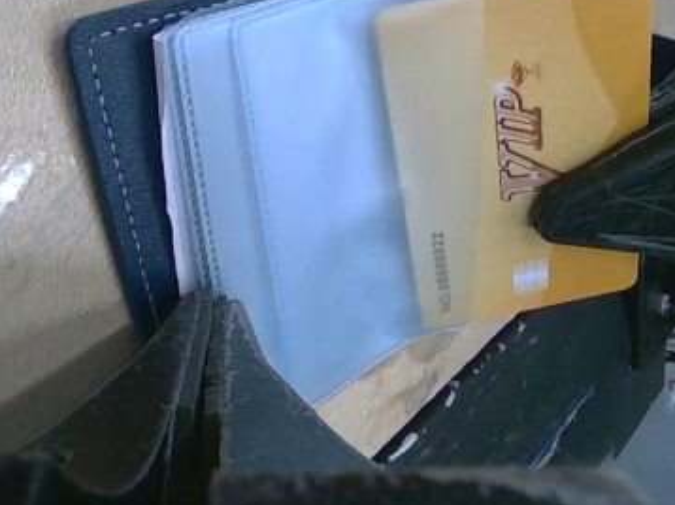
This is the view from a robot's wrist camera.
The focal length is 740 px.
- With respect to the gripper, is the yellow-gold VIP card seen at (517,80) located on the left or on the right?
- Right, no doubt.
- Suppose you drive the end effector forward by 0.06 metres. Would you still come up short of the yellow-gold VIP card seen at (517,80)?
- no
